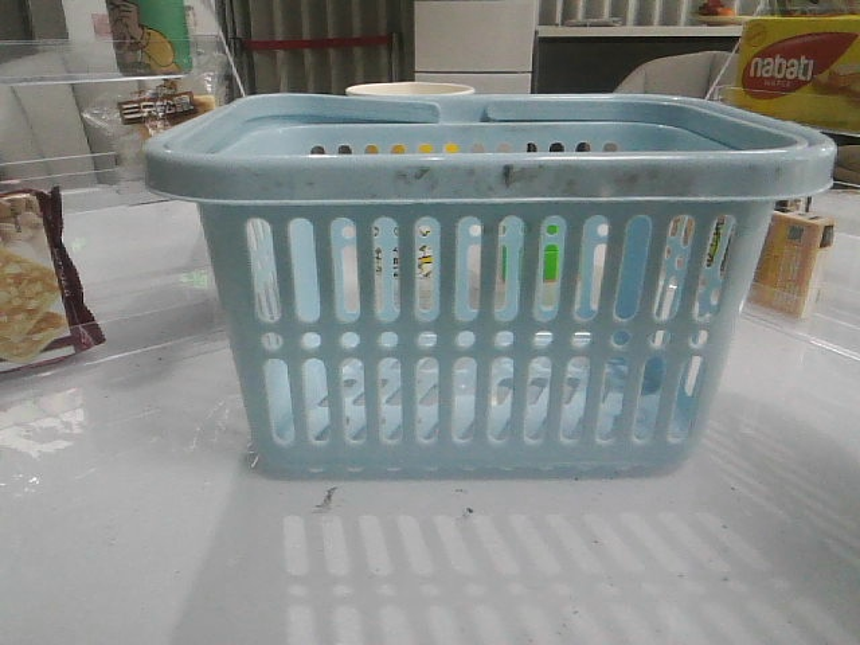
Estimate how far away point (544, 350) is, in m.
0.327
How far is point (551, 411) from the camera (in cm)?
34.4
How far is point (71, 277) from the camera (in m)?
0.494
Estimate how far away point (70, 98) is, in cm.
159.5
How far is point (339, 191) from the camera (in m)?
0.271
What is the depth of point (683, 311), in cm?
32.0
